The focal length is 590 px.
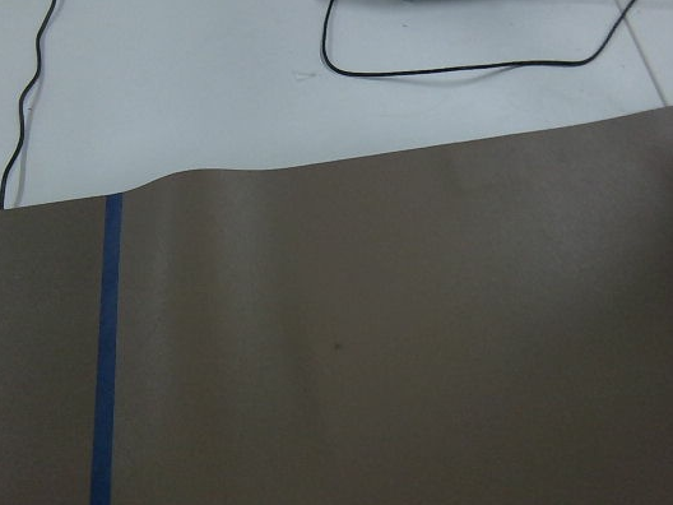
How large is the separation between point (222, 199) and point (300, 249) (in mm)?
56

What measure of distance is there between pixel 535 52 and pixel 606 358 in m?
0.327

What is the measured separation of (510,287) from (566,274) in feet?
0.098

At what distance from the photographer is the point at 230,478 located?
273mm

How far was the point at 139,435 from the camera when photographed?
0.286 m

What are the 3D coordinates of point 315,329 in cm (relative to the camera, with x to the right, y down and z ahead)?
(-1.1, 4.0, 30.4)

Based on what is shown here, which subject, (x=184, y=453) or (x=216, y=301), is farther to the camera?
(x=216, y=301)

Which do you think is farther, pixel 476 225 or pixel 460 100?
pixel 460 100

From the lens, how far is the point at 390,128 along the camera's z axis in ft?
1.621

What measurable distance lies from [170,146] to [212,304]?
0.775 ft

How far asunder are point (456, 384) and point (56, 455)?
0.646ft

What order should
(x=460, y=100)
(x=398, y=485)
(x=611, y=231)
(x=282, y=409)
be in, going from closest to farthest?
(x=398, y=485), (x=282, y=409), (x=611, y=231), (x=460, y=100)

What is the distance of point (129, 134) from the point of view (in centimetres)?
51.6

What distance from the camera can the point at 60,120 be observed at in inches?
20.85

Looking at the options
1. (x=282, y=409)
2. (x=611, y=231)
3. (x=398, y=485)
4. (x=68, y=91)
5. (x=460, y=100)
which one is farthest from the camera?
(x=68, y=91)

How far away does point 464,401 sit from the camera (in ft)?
0.919

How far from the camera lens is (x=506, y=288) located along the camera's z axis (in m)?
0.305

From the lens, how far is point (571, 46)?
0.517 meters

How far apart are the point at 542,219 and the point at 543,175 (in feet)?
0.096

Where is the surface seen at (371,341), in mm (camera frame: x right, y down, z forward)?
(18, 45, 298)

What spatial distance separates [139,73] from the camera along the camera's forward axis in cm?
54.8

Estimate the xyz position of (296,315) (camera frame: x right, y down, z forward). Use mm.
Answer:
(-21, 33, 308)

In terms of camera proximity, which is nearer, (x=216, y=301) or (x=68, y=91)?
(x=216, y=301)
